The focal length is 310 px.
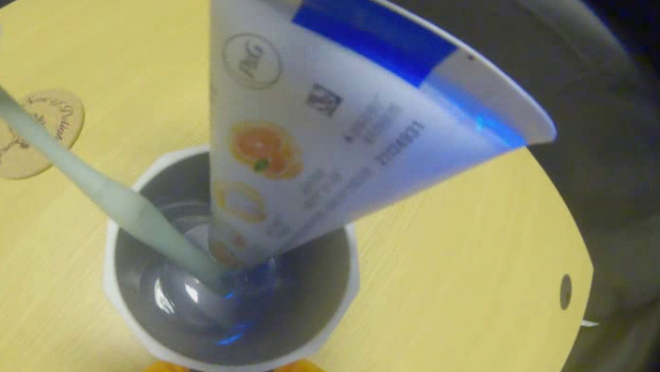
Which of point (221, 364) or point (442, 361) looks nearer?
point (221, 364)

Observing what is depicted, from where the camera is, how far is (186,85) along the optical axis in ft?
0.719

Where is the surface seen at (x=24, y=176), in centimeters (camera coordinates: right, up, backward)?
(-21.3, 1.9, -13.3)

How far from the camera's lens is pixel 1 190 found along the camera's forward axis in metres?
0.121

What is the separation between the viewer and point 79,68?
0.189 m

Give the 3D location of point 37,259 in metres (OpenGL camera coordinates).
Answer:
(-0.184, -0.049, -0.119)

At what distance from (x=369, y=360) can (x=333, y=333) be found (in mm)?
39

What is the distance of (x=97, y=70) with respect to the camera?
0.638 ft

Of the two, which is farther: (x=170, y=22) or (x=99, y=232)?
(x=170, y=22)

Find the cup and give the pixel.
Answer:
(229,356)

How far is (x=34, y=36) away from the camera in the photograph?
182 millimetres

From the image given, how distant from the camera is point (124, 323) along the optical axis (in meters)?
0.130

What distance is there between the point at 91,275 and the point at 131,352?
0.203 feet

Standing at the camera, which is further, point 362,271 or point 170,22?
point 170,22

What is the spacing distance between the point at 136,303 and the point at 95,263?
0.334 feet

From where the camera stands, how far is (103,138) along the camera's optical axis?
0.571 ft

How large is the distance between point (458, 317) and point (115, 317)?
26.3 centimetres

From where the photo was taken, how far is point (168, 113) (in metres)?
0.202

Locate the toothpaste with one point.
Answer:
(322, 116)

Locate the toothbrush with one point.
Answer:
(41, 139)
